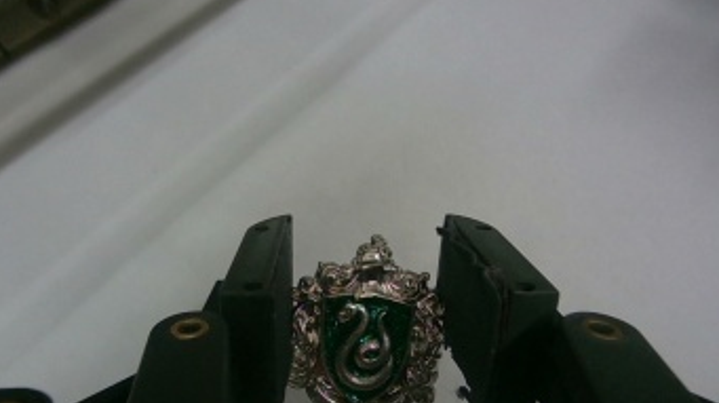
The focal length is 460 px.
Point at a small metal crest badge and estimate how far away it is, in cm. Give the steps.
Location: (365, 306)
Edge pixels: (294, 324), (442, 331)
Span in pixels = √((442 − 294)² + (331 − 324)²) = 148 px
Real span ≈ 2.8 cm
Distance from the camera = focal length × real span ÷ span in pixels = 460 × 2.8 ÷ 148 = 8.7 cm
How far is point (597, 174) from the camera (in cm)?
17.3
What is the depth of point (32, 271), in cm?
15.6
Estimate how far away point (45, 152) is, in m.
0.18
